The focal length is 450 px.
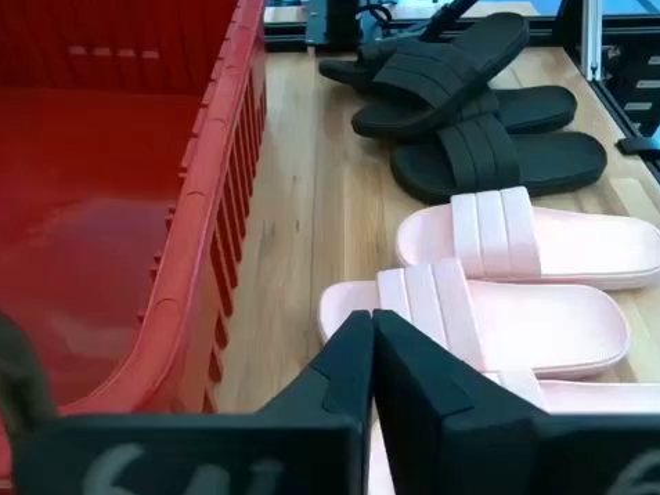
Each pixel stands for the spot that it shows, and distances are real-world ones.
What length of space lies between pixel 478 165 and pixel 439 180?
44 mm

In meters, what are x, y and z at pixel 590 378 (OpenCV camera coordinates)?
(0.211, 0.106, 0.357)

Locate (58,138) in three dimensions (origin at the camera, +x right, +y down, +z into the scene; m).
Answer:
(-0.345, -0.138, 0.569)

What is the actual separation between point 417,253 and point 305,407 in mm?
370

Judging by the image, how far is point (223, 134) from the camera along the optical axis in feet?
0.839

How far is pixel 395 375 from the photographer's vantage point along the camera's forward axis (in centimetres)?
7.8

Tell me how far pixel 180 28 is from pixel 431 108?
338 millimetres

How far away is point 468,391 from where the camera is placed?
6.4cm

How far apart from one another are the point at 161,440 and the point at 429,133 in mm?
538

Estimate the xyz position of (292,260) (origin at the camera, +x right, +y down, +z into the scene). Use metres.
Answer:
(-0.038, 0.013, 0.453)

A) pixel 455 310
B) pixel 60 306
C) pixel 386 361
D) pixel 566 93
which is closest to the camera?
pixel 386 361

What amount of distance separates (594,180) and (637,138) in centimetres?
12.3

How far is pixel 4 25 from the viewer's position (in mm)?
578

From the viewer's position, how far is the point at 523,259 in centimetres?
38.7

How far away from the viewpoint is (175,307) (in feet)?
0.583

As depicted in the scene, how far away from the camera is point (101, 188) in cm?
51.0

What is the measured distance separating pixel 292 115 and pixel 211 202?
0.443m

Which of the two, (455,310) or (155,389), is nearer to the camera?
(155,389)

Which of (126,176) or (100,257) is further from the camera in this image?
(126,176)

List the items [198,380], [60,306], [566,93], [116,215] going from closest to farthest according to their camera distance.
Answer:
1. [198,380]
2. [60,306]
3. [116,215]
4. [566,93]

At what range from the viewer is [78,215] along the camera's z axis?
483mm

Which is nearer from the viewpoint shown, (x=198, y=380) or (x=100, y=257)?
(x=198, y=380)

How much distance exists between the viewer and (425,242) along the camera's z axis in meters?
0.427
